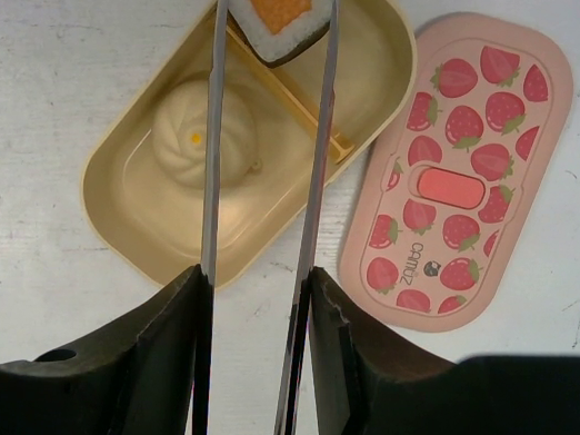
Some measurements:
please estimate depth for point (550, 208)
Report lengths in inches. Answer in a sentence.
From the lens, point (550, 208) is about 10.9 inches away.
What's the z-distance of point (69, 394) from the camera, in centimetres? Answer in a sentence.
The camera is separated from point (69, 394) by 4.6 centimetres.
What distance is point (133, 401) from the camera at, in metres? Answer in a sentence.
The z-distance from the camera to point (133, 401) is 0.061 metres.
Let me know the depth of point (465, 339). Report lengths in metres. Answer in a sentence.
In camera coordinates, point (465, 339) has a depth of 0.298 metres.
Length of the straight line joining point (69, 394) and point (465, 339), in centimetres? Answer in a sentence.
The distance of point (69, 394) from point (465, 339) is about 29.8 centimetres.
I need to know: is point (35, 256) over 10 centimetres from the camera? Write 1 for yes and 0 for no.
1
